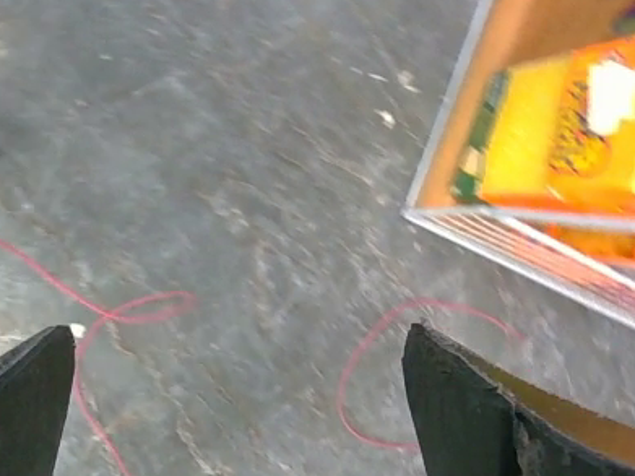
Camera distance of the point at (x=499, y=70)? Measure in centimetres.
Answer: 37.5cm
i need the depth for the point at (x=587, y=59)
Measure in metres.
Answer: 0.309m
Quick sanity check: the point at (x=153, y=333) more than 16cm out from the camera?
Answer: Yep
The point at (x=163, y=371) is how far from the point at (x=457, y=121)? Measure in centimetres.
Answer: 21.4cm
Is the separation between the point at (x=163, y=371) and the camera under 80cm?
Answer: Yep
